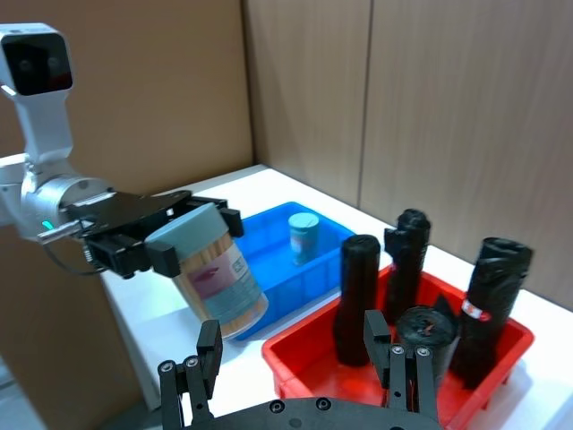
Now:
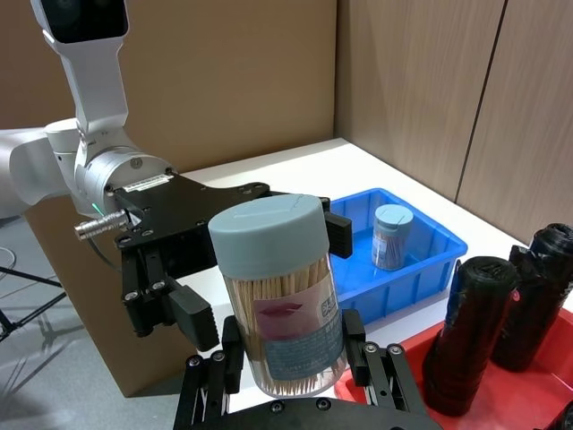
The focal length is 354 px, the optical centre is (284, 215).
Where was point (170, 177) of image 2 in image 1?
[112, 194]
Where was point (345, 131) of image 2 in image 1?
[263, 158]
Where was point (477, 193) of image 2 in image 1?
[373, 199]
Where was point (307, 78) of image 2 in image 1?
[225, 113]
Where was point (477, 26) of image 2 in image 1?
[353, 70]
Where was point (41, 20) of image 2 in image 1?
[6, 79]
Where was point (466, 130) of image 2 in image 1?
[357, 150]
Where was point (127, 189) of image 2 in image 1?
[77, 204]
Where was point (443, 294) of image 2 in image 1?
hidden
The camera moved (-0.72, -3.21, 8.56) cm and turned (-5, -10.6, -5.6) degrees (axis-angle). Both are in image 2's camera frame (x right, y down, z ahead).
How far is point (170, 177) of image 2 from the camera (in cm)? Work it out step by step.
Same point in image 1: (112, 194)
Lens distortion: small
Without the rotation = (112, 194) rotated by (5, 10.6, 5.6) degrees = (190, 152)
Parallax in y = 152 - 177 = -25 px
Pixels from centre = 152 - 215 = -63 px
Depth = (focal length × move down - pixels from centre × move ahead) / parallax = (354 × (-3.21) - (-63) × 8.56) / (-25) = (-1136.34 - (-539.28)) / (-25) = -597.06 / (-25) = 23.9 cm
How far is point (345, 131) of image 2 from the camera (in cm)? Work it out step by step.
Same point in image 1: (263, 158)
Lens distortion: small
Without the rotation = (263, 158) rotated by (5, 10.6, 5.6) degrees = (336, 127)
Parallax in x = 336 - 345 = -9 px, too small to triangulate
Depth by eye ≈ 89.3 cm
